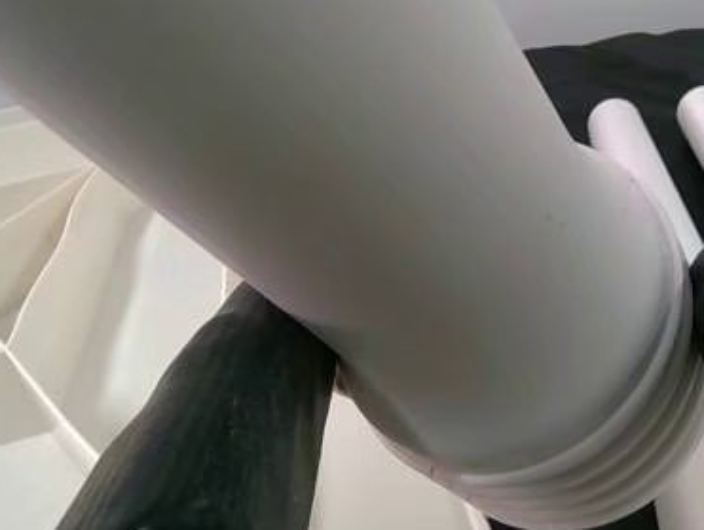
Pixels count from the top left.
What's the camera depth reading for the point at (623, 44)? Approximately 0.499m.
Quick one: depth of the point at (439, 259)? 0.069m, roughly.
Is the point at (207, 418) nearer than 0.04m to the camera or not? no
